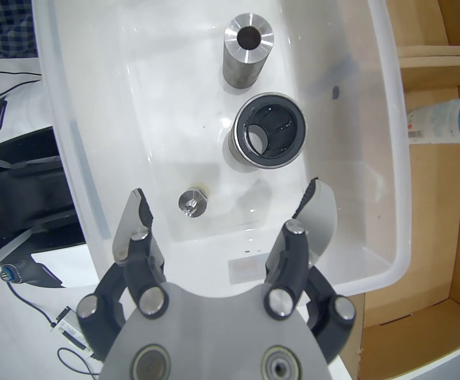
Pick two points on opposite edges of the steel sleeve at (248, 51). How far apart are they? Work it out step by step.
Actual size ~ 3.5 cm
Endpoints: (223, 50), (269, 52)
Apparent size = sqrt((269 - 223)**2 + (52 - 50)**2) = 46 px
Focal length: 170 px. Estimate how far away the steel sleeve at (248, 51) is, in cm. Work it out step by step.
Distance from the camera = focal length * actual size / apparent size = 170 * 3.5 / 46 = 12.9 cm
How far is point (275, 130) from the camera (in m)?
0.158
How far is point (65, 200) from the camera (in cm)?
48.2
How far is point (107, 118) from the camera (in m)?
0.175
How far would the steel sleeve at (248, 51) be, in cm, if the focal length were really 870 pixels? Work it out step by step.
Distance from the camera = focal length * actual size / apparent size = 870 * 3.5 / 46 = 66.2 cm
